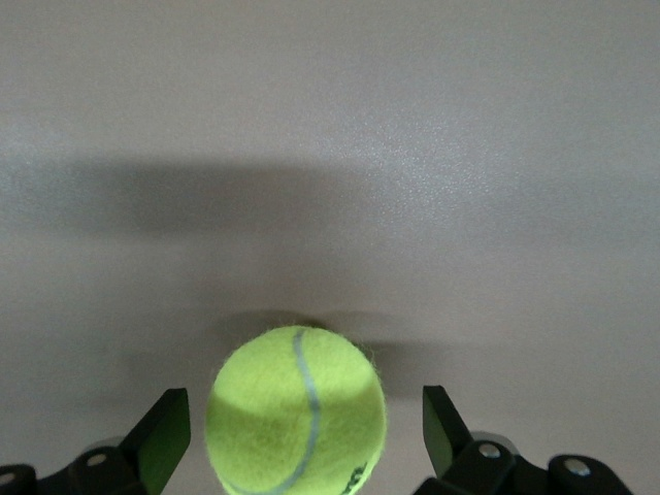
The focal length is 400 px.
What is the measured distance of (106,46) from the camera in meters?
0.158

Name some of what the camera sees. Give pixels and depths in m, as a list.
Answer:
- yellow-green tennis ball (297,413): 0.132 m

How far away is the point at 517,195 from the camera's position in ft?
0.578

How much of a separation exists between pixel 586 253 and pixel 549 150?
0.051 metres

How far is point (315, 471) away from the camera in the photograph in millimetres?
127

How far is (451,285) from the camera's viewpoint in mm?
181

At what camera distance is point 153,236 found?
0.171 m

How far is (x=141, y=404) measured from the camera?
183mm

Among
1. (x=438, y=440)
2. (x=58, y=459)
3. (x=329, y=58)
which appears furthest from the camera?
(x=58, y=459)

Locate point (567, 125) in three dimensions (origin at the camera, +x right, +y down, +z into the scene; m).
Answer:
(0.103, -0.054, 0.172)

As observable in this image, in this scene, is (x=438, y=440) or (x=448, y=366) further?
(x=448, y=366)

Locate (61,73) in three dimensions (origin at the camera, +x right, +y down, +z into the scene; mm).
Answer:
(-109, -71, 159)

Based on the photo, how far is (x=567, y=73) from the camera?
169mm

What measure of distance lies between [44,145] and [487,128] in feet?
0.608

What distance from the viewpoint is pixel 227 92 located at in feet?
0.535

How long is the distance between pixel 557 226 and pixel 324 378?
12.5 centimetres

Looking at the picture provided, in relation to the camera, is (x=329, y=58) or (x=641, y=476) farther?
(x=641, y=476)

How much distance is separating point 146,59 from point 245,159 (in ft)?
0.181
